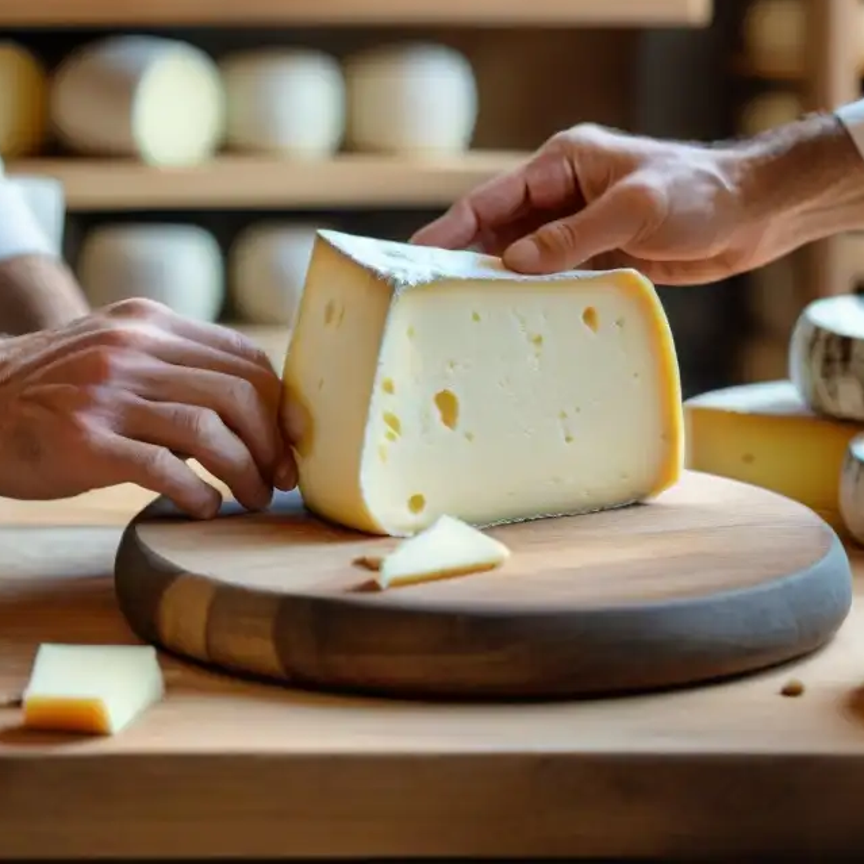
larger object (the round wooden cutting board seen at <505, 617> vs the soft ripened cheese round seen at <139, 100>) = The round wooden cutting board.
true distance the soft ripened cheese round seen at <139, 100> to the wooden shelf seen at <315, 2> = 17 cm.
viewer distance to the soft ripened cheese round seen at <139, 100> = 239 cm.
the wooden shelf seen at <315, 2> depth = 241 cm.
